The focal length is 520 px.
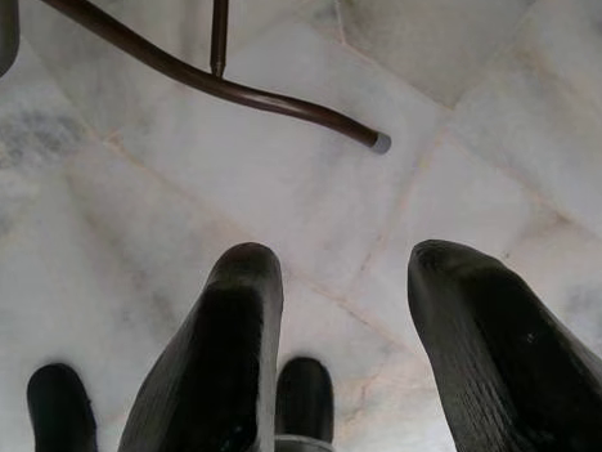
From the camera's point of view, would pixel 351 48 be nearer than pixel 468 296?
No

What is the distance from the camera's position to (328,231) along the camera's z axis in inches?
26.66

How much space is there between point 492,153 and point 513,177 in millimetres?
41

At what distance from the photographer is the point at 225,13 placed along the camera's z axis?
23.63 inches

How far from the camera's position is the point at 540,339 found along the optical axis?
65mm

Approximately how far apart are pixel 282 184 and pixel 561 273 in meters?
0.374

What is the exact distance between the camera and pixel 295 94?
71.3cm

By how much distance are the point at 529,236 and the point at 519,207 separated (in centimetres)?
3.9

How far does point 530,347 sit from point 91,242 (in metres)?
0.689

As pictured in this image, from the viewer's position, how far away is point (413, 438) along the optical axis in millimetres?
630

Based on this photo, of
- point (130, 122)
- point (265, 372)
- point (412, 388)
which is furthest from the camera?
point (130, 122)

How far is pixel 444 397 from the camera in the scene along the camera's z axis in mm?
86

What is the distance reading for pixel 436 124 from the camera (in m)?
0.700

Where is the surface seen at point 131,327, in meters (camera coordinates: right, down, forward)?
(-0.218, 0.131, 0.662)

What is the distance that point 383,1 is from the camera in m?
0.741

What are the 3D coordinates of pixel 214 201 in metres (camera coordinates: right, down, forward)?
(-0.116, -0.032, 0.688)

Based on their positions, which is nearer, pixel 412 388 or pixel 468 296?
pixel 468 296

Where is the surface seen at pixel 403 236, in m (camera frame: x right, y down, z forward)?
(0.132, 0.014, 0.673)

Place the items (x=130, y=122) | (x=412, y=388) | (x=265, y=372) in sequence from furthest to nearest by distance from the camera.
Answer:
(x=130, y=122) → (x=412, y=388) → (x=265, y=372)

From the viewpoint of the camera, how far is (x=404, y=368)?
644 mm

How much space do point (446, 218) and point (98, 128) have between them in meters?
0.486

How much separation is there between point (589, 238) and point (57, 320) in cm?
69.4
